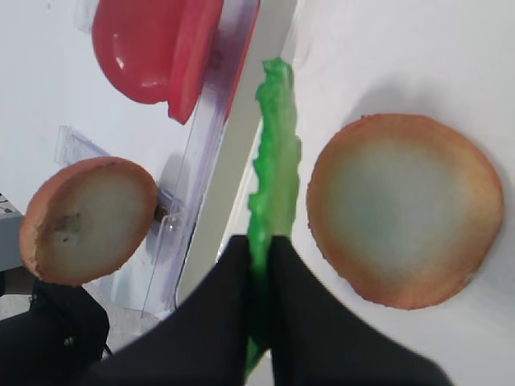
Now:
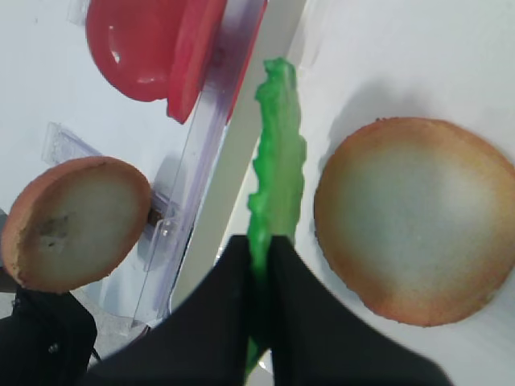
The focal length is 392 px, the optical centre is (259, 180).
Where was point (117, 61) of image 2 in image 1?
[122, 67]
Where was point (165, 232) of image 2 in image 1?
[170, 227]
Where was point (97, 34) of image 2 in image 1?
[103, 45]
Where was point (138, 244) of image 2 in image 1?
[146, 239]
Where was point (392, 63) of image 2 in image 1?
[377, 63]
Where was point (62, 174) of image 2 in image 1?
[73, 174]
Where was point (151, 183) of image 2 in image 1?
[157, 182]
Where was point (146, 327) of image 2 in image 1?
[155, 318]
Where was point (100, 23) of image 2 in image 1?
[105, 31]
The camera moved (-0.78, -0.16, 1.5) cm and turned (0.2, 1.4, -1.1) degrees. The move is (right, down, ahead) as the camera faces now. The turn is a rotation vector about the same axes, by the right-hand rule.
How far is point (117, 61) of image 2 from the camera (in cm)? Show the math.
Same point in image 1: (122, 67)
Lens distortion: small
Corrected for the turn = (122, 67) rotated by (-0.2, -1.4, 1.1) degrees = (114, 65)
Disparity in y = 65 − 61 = 4 px, too small to triangulate
Estimated depth ≈ 20.4 cm
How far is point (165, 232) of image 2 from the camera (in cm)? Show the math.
Same point in image 1: (170, 227)
Lens distortion: small
Corrected for the turn = (170, 227) rotated by (-0.2, -1.4, 1.1) degrees = (159, 227)
Disparity in x = 159 − 165 = -6 px, too small to triangulate
Estimated depth ≈ 27.5 cm
